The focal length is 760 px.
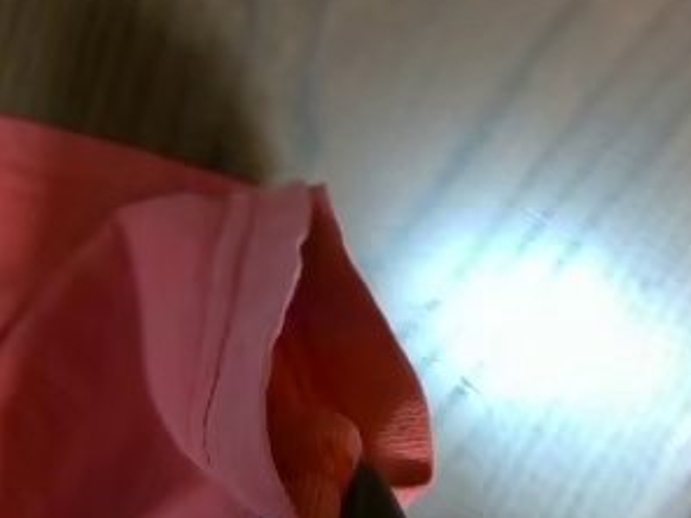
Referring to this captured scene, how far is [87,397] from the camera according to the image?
0.740 ft

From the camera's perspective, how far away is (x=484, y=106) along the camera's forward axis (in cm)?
22.0

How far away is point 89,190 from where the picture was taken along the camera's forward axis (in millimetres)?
209

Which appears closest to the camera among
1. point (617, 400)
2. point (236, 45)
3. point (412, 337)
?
point (236, 45)

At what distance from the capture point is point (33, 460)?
23.3 centimetres

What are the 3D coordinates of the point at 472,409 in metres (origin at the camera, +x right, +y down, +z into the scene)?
(0.043, 0.051, 0.257)

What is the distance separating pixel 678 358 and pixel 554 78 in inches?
4.36

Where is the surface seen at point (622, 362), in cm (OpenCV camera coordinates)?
(9.4, 3.5, 26.0)

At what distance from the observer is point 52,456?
0.760 feet

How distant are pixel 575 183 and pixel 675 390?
9.0 centimetres

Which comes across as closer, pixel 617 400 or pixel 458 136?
pixel 458 136

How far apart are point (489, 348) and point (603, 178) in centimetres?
6.5

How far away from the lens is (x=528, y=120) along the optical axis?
0.224 meters

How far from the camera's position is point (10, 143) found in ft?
0.661

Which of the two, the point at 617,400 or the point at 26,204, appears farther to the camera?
the point at 617,400

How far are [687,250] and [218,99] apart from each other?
15.7 centimetres

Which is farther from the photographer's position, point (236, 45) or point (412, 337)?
point (412, 337)

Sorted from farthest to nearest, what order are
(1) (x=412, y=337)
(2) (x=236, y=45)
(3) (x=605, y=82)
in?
(1) (x=412, y=337)
(3) (x=605, y=82)
(2) (x=236, y=45)

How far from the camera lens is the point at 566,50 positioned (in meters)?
0.218

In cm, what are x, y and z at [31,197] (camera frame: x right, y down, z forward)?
(-8.7, -1.7, 20.7)

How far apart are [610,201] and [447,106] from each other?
62 mm

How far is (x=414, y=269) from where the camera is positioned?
0.772 ft

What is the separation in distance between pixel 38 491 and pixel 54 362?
4.4 cm
